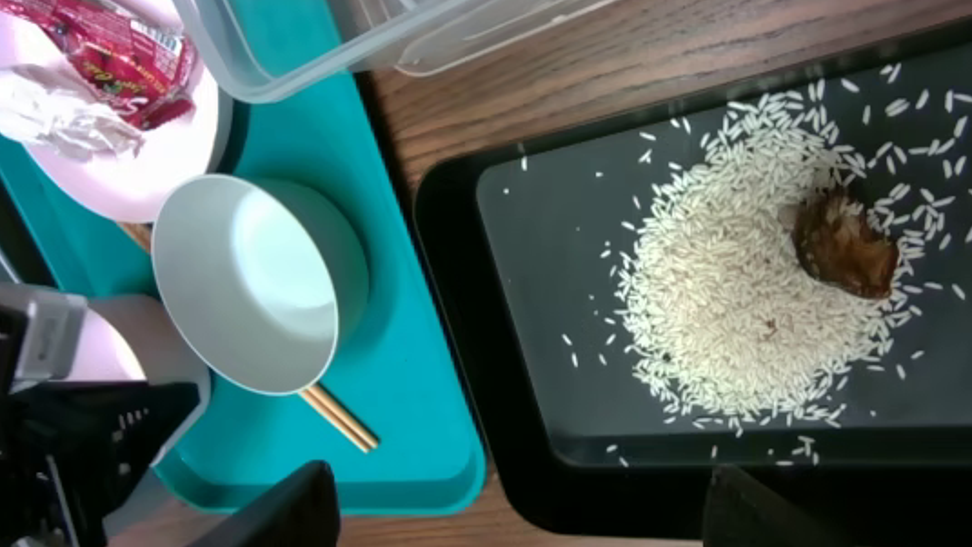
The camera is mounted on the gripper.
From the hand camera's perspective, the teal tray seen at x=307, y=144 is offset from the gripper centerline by 0.007 m up.
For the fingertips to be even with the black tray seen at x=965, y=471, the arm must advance 0.116 m.
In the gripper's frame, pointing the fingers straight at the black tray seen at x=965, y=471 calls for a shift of 0.184 m right and 0.101 m down.
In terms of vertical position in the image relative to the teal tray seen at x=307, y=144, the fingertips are further down.
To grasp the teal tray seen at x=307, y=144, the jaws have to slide left.
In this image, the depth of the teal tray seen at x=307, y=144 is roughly 0.312 m.
